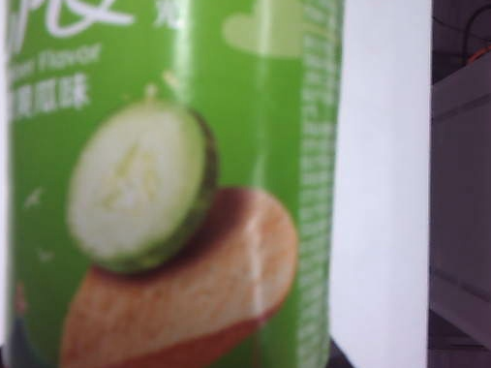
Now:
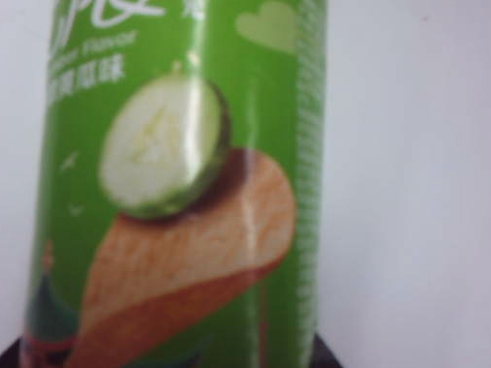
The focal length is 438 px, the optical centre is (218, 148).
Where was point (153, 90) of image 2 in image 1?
moved
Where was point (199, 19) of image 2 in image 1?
moved
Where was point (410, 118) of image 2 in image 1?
hidden
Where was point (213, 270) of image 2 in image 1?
moved
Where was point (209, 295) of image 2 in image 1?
moved
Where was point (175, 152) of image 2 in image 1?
moved
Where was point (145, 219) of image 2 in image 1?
moved
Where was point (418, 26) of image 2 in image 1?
hidden
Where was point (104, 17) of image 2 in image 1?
moved
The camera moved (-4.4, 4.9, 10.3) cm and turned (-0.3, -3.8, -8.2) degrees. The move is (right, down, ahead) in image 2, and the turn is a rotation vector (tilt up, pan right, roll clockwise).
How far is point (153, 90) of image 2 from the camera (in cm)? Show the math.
Match in image 1: it moved, so can't triangulate
Depth ~ 7.5 cm
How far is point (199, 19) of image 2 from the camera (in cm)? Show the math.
Match in image 1: it moved, so can't triangulate
Depth ~ 7.7 cm
